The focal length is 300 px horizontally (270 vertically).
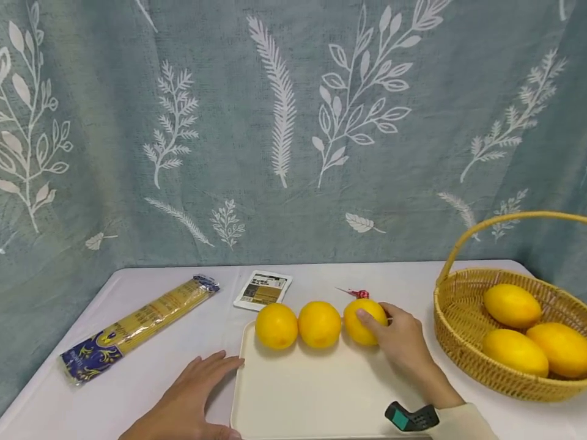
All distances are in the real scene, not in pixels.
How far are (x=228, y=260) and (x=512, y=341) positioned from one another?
0.56 m

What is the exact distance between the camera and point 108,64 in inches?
19.35

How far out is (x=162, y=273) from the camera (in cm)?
70.5

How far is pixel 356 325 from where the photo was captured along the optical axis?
1.681 ft

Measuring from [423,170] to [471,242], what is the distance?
26.3 centimetres

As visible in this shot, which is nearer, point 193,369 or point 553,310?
point 193,369

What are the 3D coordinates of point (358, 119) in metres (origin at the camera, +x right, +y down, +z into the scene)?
(0.117, -0.203, 0.551)

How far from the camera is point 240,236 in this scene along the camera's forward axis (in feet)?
2.25

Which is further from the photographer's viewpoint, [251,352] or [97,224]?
[97,224]

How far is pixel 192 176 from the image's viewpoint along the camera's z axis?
60.2 centimetres

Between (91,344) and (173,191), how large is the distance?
1.114ft

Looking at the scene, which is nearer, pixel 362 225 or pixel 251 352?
pixel 251 352

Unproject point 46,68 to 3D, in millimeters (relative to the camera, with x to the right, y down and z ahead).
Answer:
(-376, -256, 450)

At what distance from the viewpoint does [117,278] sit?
702 millimetres

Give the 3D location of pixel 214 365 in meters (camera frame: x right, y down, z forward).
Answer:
(-0.127, 0.260, 0.485)

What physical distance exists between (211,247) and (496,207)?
0.64 meters

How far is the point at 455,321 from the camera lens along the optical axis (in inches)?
23.02

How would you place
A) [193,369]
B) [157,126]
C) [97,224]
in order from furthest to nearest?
1. [97,224]
2. [157,126]
3. [193,369]

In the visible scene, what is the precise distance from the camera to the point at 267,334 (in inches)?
19.86

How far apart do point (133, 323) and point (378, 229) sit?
0.54 m

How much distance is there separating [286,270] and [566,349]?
505 millimetres

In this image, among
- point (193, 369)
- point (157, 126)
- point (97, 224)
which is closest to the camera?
point (193, 369)

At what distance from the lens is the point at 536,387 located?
1.410 feet
